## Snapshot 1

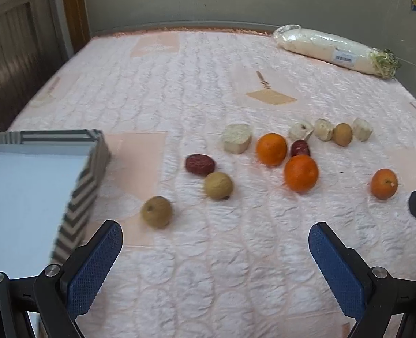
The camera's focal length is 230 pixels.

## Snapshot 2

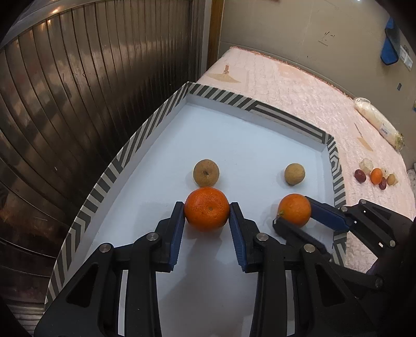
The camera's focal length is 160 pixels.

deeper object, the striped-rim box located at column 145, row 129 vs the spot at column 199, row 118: The spot at column 199, row 118.
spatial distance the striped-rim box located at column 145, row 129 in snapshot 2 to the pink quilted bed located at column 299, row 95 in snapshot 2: 13 inches.
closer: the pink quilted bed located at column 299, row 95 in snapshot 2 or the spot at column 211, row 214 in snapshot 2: The spot at column 211, row 214 in snapshot 2.
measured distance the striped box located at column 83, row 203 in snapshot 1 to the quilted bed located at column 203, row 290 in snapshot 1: 5 inches.
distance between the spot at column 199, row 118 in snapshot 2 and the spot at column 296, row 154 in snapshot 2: 5 inches.
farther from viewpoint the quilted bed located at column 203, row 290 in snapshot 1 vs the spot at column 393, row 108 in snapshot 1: The spot at column 393, row 108 in snapshot 1.
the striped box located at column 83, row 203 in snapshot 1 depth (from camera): 7 inches.
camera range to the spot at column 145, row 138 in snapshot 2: 6 inches.
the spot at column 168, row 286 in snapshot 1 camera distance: 6 inches.
